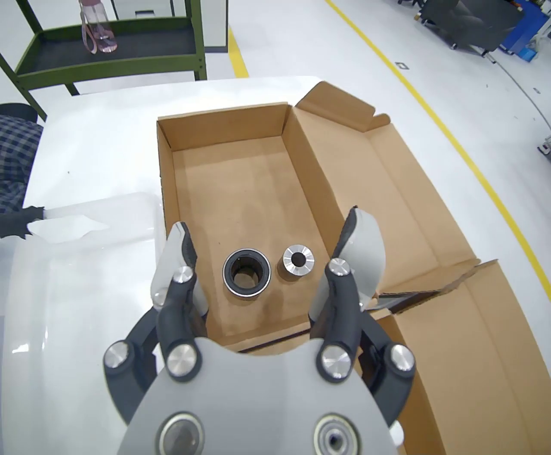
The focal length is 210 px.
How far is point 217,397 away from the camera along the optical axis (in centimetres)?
5.1

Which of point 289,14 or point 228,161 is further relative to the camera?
point 289,14

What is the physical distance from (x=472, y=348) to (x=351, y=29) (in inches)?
111.62

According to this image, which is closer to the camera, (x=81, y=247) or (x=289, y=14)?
(x=81, y=247)

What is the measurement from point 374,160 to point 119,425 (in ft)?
1.80

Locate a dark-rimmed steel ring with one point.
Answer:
(246,272)

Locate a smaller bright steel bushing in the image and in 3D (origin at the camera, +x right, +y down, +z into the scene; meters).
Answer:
(297,261), at (0.034, 0.053, 0.259)

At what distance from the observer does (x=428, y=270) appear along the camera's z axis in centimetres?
31.2

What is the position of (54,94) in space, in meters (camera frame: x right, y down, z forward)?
(-1.312, -0.771, 1.134)

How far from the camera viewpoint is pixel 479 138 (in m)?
1.52

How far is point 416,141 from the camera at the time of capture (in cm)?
135.5

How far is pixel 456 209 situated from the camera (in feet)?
3.78

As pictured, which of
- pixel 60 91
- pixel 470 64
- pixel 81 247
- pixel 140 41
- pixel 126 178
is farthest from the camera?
pixel 470 64

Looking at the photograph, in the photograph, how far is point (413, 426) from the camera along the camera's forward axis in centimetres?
20.7

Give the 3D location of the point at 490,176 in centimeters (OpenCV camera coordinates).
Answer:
(158.2, -31.1, 134.4)

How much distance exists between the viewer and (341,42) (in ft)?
6.01

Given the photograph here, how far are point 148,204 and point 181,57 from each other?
30.11 inches

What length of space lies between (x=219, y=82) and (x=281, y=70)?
4.426ft

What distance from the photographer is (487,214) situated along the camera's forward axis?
118.6cm
